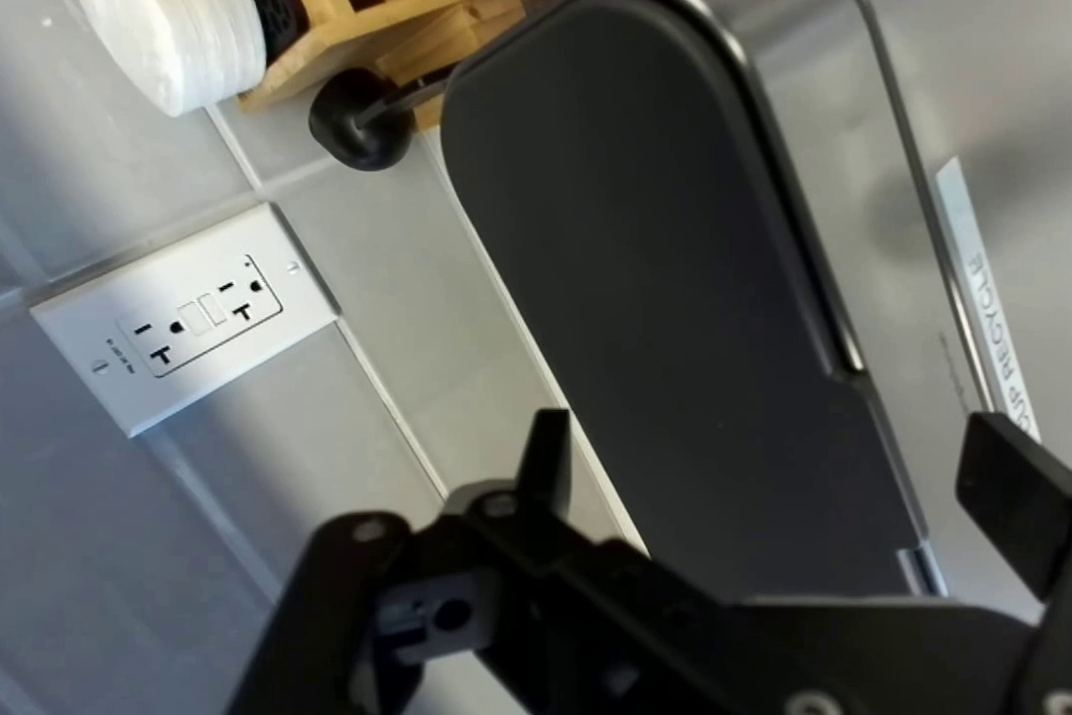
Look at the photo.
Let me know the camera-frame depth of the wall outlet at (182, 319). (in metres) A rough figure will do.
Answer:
0.35
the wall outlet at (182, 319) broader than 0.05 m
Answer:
Yes.
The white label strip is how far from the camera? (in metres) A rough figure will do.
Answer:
0.19
